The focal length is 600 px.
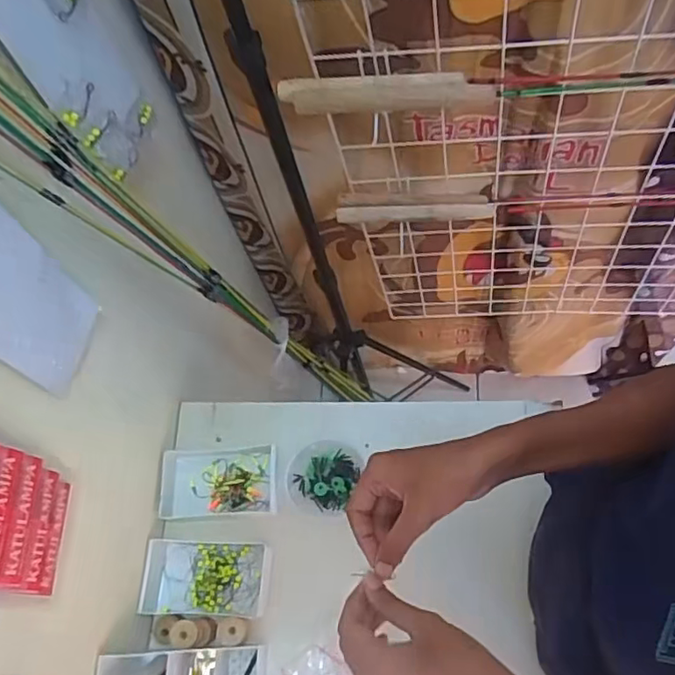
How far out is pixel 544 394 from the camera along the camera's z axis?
4.672 ft

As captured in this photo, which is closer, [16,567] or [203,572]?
[16,567]

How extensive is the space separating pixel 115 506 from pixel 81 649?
5.69 inches

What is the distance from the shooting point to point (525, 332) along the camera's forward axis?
1.16m

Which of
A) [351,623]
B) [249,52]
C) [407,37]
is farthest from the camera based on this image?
[407,37]

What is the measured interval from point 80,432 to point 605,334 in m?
1.06

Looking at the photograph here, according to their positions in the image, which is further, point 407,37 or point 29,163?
point 407,37

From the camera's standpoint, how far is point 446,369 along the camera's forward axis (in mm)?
1519

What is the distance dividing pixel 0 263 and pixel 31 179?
7.0 centimetres

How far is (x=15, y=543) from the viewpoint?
47.5 centimetres

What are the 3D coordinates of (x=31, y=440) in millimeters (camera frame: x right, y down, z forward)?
(-254, 93, 541)

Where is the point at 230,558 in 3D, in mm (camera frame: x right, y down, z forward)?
(-124, 269, 714)

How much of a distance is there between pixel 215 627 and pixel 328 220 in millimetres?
625

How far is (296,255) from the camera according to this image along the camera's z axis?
106.7cm

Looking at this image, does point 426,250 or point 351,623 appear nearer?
point 351,623

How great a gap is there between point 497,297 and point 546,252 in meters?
0.12

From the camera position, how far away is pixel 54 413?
0.57m

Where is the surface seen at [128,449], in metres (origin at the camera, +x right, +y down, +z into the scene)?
(-0.226, 0.130, 0.689)

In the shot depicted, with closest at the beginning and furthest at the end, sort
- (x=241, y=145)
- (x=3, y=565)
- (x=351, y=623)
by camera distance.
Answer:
(x=351, y=623), (x=3, y=565), (x=241, y=145)

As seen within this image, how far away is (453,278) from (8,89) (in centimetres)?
63.3

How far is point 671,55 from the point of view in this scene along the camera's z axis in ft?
2.06

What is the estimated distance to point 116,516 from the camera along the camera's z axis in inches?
25.98

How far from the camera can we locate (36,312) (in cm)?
52.7
